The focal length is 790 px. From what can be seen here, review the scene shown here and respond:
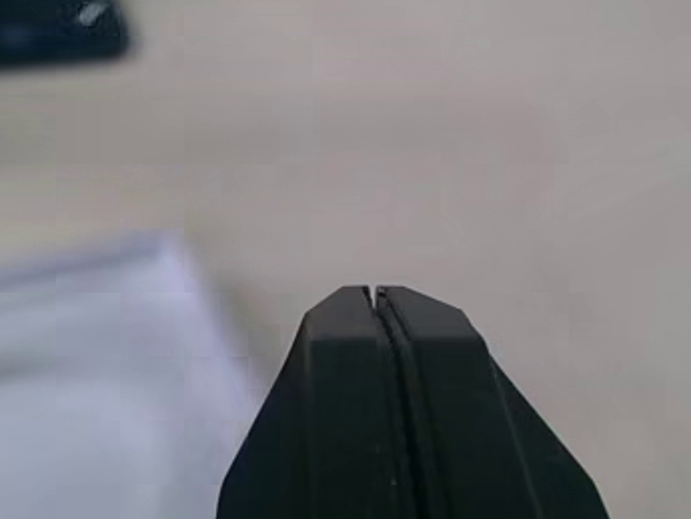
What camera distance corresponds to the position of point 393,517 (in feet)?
0.20

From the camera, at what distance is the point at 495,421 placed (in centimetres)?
6.8

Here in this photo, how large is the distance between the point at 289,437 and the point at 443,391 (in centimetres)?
1.4

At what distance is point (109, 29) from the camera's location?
0.27 metres

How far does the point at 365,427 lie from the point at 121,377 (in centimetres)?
14.1

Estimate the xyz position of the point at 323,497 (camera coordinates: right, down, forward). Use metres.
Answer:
(-0.002, 0.019, 0.062)

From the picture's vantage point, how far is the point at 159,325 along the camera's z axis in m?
0.21

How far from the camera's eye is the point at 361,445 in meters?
0.07

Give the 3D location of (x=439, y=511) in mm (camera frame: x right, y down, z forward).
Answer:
(7, 20, 62)

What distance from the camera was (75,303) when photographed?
20.5 centimetres

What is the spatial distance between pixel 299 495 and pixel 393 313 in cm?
2.7

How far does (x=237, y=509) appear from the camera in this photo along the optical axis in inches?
2.51

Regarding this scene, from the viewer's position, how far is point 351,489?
0.205 ft

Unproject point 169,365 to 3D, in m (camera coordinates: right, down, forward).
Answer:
(-0.045, 0.027, 0.201)

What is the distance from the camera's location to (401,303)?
8.6 centimetres
